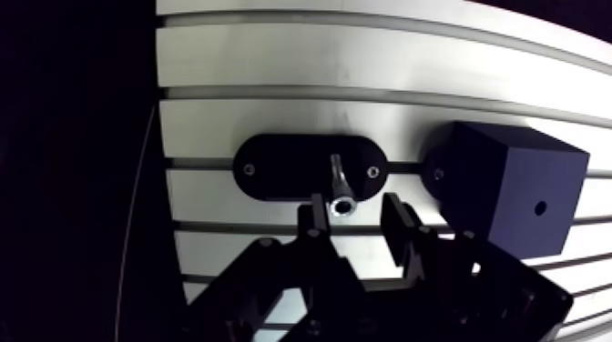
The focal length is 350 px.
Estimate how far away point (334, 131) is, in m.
0.232
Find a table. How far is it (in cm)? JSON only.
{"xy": [364, 65], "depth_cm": 21.7}
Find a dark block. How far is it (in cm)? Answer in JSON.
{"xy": [510, 196], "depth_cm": 17.2}
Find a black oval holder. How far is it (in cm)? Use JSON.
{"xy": [272, 168], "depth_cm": 22.6}
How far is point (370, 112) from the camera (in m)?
0.228
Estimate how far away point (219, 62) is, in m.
0.216
